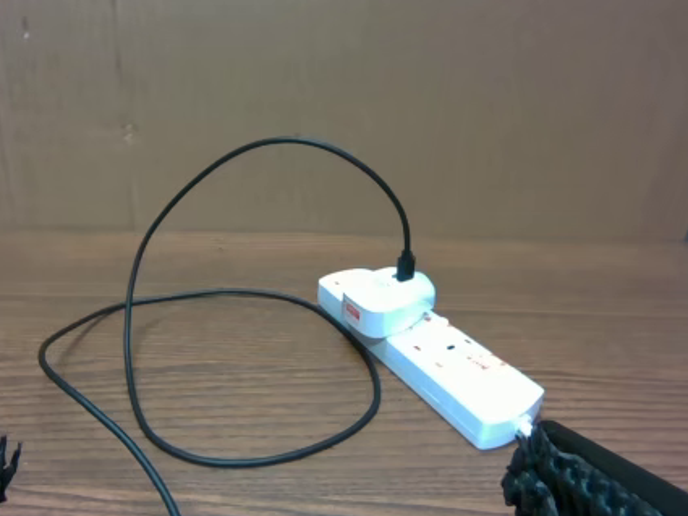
- the spot at pixel column 94, row 334 camera distance: 16.4 in
- the spot at pixel column 230, row 274 camera distance: 20.8 in
- the spot at pixel column 468, row 489 distance from viewpoint: 12.5 in
- the spot at pixel column 7, row 126 depth from viewpoint: 21.6 in
- estimated depth of the spot at pixel column 556, row 465: 3.6 in
- the spot at pixel column 136, row 169 depth estimate: 23.0 in
- the spot at pixel column 632, row 413–the spot at pixel column 468, row 489 distance: 5.8 in
- the spot at pixel column 632, row 413 camera distance: 15.4 in
